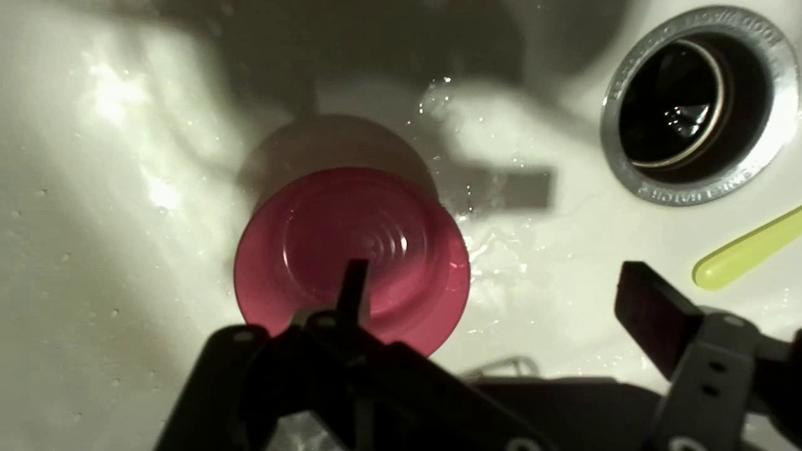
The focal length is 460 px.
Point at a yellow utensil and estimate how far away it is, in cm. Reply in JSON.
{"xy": [752, 250], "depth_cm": 28.5}
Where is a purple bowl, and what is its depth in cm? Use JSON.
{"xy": [395, 263], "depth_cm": 25.4}
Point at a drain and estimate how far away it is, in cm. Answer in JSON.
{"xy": [664, 187], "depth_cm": 28.0}
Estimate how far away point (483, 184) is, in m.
0.27
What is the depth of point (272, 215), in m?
0.24
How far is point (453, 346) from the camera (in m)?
0.31
